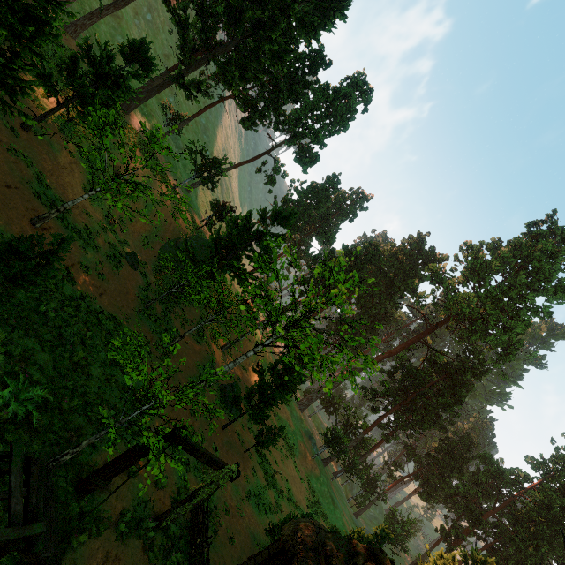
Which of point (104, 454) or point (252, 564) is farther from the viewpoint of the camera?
point (252, 564)

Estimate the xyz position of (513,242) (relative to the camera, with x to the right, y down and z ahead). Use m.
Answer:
(35.52, -6.18, 43.47)

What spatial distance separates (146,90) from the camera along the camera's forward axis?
29.3m

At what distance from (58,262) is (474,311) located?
50649 millimetres

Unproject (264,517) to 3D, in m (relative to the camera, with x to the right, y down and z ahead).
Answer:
(-1.22, 15.84, 19.02)

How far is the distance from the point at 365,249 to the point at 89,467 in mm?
45740

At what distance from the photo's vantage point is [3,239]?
35.6ft

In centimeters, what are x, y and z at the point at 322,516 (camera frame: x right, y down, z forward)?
(421, 2454, 2958)

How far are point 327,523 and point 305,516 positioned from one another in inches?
729

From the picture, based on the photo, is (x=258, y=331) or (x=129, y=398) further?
(x=258, y=331)

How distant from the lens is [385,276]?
52188mm

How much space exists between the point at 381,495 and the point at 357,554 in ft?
146

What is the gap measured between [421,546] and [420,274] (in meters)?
65.5

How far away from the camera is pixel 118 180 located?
1206 cm

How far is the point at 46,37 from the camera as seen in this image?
838cm

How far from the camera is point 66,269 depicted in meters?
14.2

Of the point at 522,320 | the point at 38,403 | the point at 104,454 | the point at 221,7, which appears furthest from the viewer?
the point at 522,320

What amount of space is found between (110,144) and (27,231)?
1586cm

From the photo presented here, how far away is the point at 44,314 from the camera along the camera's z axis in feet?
36.4

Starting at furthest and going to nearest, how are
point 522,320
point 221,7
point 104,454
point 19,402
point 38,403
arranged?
point 522,320 → point 221,7 → point 104,454 → point 38,403 → point 19,402

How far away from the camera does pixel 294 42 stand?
3089 cm

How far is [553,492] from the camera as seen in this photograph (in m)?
42.2

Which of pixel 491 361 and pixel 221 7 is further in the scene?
pixel 491 361
